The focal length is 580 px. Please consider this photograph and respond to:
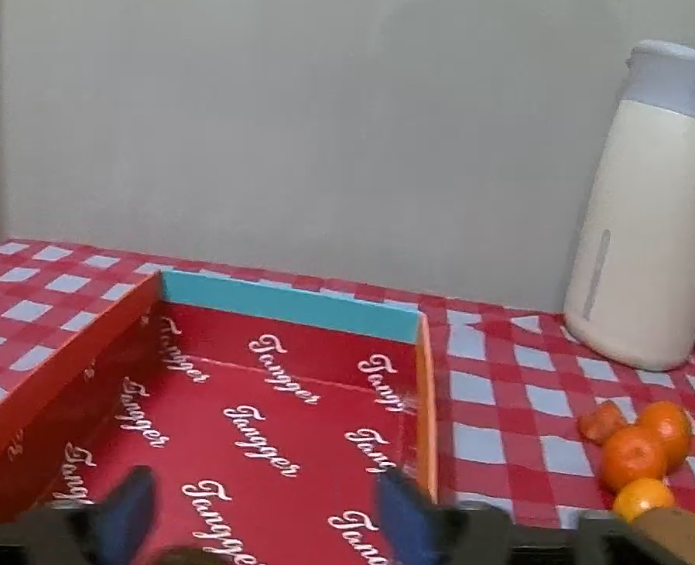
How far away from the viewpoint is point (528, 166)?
52.6 cm

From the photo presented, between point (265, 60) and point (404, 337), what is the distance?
1.052 ft

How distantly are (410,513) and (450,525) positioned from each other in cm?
1.1

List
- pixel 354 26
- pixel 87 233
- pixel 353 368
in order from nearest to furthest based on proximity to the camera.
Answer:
pixel 353 368, pixel 354 26, pixel 87 233

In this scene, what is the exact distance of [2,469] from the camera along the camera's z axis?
0.189 meters

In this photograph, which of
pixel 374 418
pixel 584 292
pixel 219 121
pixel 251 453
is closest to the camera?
pixel 251 453

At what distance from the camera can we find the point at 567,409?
0.365 metres

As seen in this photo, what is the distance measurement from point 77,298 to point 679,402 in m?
0.478

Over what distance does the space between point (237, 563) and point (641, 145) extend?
0.399 meters

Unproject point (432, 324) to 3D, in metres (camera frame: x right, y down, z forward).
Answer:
(0.067, 0.033, 0.456)

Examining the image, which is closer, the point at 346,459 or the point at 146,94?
the point at 346,459

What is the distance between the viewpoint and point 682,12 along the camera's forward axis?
17.99 inches

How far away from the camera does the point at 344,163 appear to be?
0.544 metres

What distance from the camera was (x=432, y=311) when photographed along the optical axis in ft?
1.604

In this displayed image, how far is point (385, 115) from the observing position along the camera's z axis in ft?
1.727

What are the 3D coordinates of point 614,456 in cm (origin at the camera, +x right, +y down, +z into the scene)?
(14.5, 8.8, 27.6)

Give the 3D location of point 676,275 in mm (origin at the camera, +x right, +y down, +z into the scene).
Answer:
(262, -12, 408)

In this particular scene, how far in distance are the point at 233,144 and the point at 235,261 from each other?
120 mm

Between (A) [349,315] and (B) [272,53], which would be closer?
(A) [349,315]

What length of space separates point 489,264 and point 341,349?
0.265 meters

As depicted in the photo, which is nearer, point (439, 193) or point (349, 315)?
point (349, 315)

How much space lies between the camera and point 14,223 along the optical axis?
0.598 m

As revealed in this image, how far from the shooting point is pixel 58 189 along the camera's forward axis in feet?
1.901
